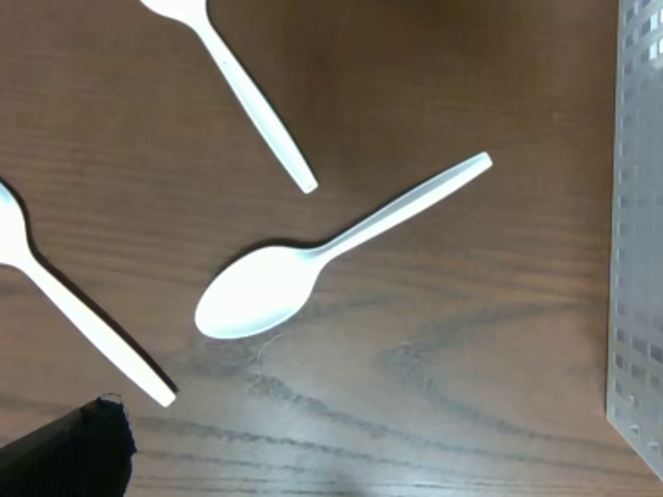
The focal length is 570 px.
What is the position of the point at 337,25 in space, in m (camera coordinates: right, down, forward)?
(0.004, -0.115, 0.292)

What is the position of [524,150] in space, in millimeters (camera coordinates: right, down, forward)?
(101, -51, 290)

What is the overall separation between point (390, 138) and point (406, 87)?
2.8cm

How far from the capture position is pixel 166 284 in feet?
0.994

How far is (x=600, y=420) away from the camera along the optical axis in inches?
11.62

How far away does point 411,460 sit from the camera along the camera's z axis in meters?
0.302

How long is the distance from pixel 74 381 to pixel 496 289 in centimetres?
22.1

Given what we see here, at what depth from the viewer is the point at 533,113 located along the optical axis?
289mm

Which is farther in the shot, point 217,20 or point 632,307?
point 217,20

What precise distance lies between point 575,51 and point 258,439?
262 millimetres

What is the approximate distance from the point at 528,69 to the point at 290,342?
18.9cm

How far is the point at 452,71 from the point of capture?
0.951ft

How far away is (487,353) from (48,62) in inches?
10.59

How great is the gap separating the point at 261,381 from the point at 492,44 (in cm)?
21.2

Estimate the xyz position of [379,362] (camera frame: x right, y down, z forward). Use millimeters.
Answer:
(26, 59, 300)

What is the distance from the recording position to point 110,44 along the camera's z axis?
298mm

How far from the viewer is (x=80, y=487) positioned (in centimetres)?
8.7

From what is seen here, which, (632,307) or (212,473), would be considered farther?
(212,473)

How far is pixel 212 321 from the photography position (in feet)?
0.991

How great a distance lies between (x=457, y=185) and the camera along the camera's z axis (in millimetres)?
292
